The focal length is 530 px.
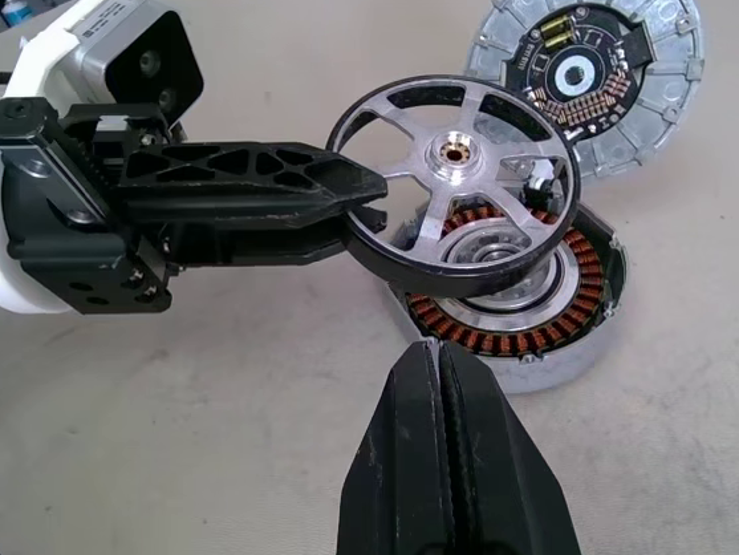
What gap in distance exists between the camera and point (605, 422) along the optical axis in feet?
0.593

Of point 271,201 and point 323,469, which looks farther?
point 323,469

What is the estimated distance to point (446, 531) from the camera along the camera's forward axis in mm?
61

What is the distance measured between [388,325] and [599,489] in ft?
0.328

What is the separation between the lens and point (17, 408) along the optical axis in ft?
0.749

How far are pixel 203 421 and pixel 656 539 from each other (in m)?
0.163

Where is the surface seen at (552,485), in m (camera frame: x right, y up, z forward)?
(0.024, -0.028, 0.068)

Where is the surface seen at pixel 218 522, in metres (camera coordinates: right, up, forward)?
(-0.053, -0.085, 0.181)

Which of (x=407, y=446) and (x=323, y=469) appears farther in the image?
(x=323, y=469)

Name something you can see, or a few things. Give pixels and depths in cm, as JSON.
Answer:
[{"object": "flat silver six-spoked metal rotor", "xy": [455, 182], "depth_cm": 18.1}]

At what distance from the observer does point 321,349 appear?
22.1 centimetres

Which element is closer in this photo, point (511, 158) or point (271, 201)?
point (271, 201)

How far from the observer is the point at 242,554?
173 mm

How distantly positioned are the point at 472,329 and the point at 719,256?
11.8cm

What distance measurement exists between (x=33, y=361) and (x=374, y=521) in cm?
24.0

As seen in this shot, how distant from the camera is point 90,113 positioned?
0.147 meters

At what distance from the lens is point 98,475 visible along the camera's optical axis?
20.1 cm

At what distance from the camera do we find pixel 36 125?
0.407 ft
